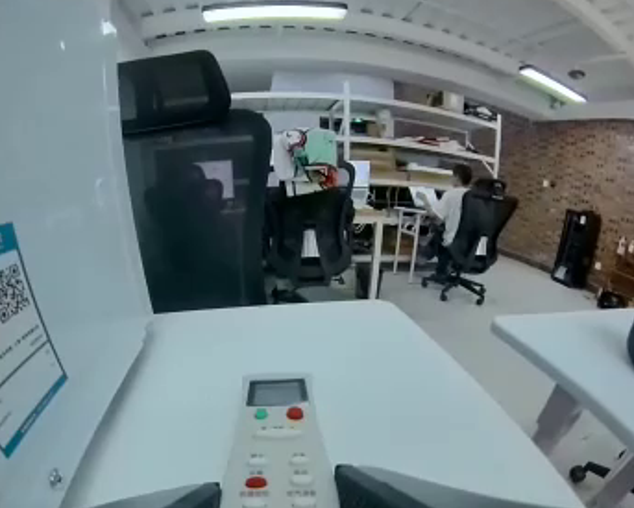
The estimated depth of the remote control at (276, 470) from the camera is 3.1 inches.
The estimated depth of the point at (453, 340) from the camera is 74.0 inches.
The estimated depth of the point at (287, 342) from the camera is 8.7 inches.
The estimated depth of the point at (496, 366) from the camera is 63.0 inches.
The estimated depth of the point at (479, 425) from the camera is 5.3 inches.
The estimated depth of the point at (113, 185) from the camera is 6.5 inches.
